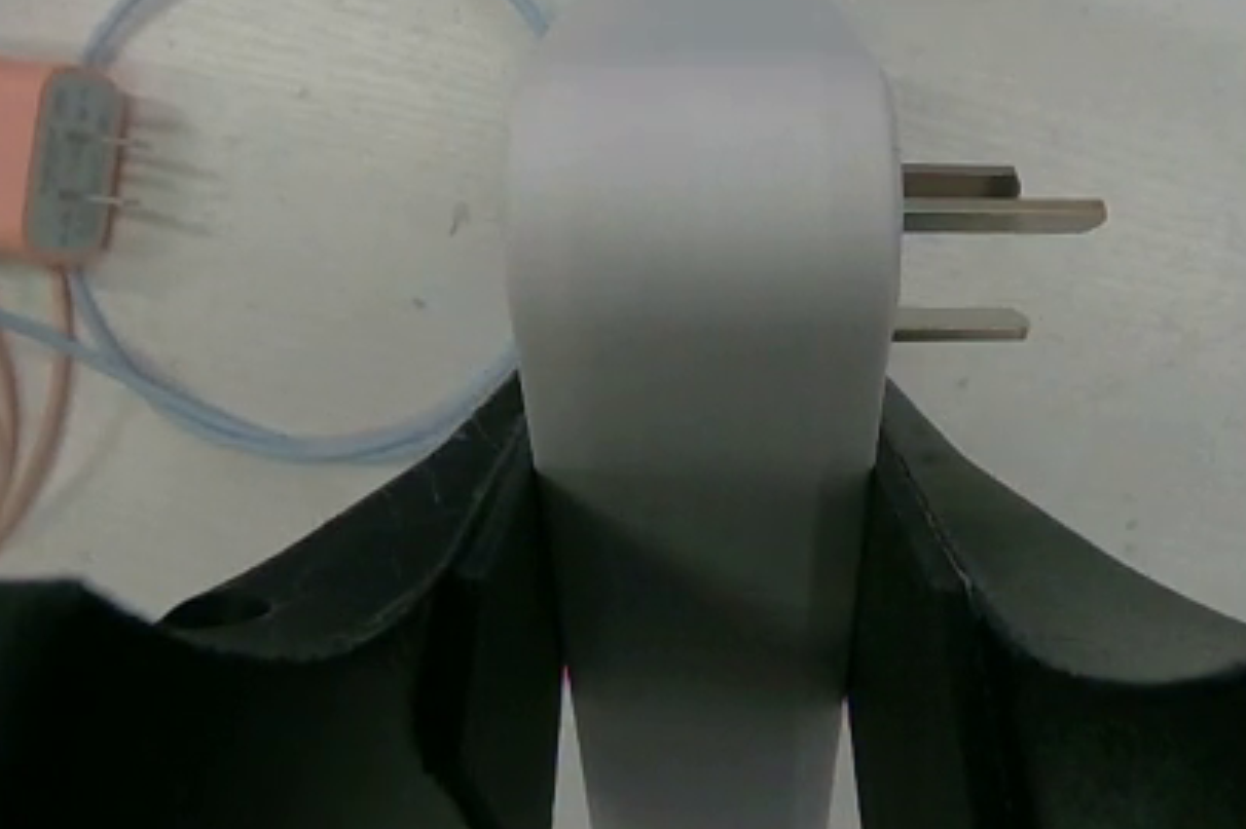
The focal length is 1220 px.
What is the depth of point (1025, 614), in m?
0.077
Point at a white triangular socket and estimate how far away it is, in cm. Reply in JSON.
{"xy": [695, 164], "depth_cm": 9.1}
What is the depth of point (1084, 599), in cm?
8.1
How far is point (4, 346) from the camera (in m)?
0.273
